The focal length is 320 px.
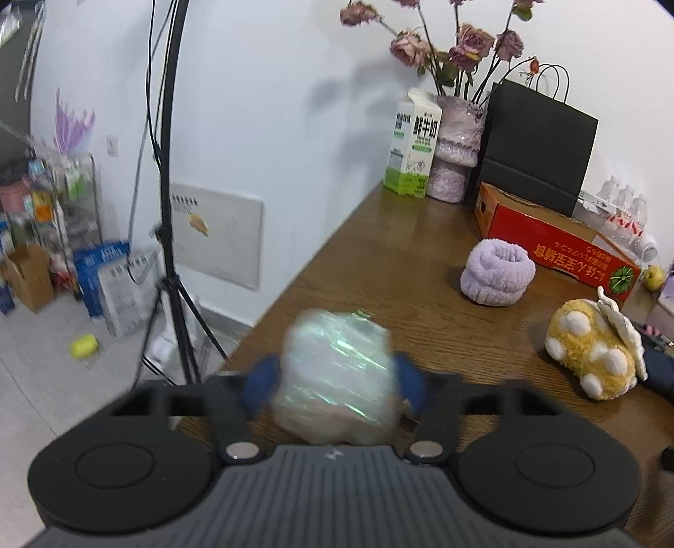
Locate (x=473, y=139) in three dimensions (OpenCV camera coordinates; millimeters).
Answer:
(300, -306, 585)

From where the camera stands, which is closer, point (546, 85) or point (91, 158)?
point (546, 85)

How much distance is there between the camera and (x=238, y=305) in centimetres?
116.7

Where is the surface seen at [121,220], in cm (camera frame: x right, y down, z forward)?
(-97.3, -27.7, 117.1)

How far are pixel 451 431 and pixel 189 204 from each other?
1.14 metres

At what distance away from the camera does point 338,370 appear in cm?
12.5

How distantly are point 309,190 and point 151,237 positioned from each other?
2.490 ft

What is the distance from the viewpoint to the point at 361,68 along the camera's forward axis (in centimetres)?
67.9

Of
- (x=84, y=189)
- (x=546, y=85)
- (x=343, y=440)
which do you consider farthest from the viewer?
(x=84, y=189)

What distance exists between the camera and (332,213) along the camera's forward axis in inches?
35.12

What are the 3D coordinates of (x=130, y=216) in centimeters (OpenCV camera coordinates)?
(-89.4, -28.0, 114.0)

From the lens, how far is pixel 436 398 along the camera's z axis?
0.08m

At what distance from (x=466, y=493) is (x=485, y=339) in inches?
9.04

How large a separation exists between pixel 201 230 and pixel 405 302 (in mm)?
961

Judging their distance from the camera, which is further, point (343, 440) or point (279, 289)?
point (279, 289)

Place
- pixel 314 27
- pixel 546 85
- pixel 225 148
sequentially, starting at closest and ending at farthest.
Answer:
1. pixel 546 85
2. pixel 314 27
3. pixel 225 148

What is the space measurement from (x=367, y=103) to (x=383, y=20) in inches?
9.77

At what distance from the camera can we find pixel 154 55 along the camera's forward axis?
78.1 cm

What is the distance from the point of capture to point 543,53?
0.50 meters

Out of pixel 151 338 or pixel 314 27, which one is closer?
pixel 314 27

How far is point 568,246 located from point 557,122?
1.088 ft

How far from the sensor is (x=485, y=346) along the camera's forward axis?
241 millimetres

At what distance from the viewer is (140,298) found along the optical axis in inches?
44.57
